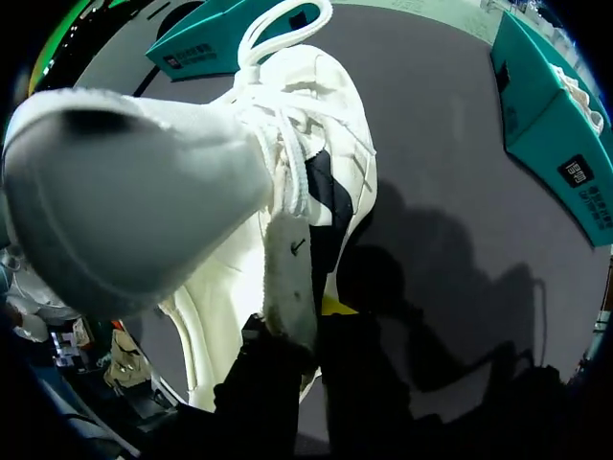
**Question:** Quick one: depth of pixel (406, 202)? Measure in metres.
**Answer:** 0.187 metres

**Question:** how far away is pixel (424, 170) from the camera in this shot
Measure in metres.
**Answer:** 0.187 metres

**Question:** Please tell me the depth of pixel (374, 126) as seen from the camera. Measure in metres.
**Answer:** 0.209 metres

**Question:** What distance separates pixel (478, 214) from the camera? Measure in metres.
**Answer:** 0.163 metres

